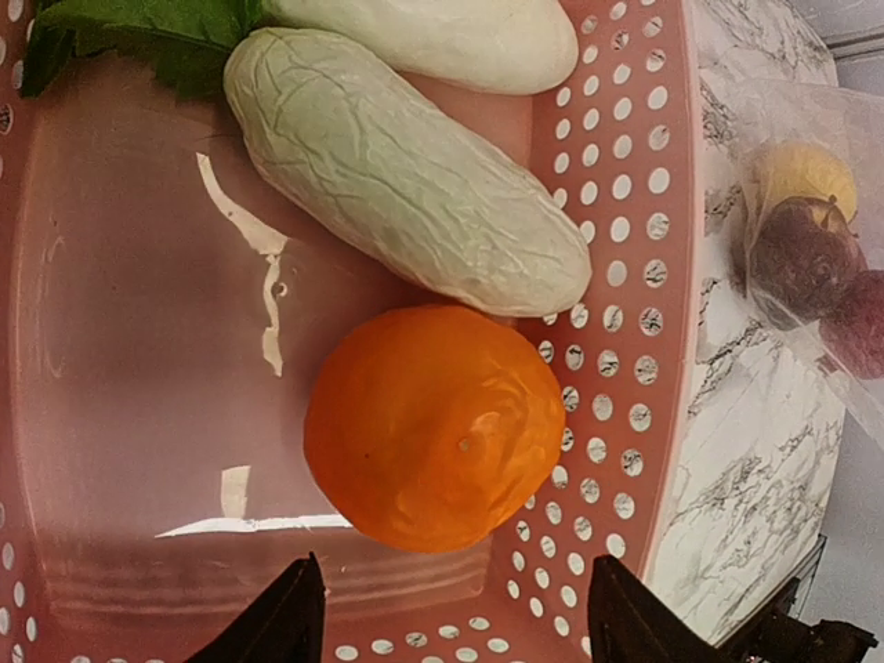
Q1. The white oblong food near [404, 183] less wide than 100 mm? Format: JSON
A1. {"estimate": true}

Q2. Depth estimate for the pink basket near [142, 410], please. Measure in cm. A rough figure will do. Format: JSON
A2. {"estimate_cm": 13}

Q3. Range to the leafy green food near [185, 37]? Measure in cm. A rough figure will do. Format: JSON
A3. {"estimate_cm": 10}

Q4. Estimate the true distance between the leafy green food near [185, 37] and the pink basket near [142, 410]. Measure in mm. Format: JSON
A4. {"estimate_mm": 115}

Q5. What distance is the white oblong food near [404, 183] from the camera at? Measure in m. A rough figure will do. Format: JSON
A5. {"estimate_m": 0.11}

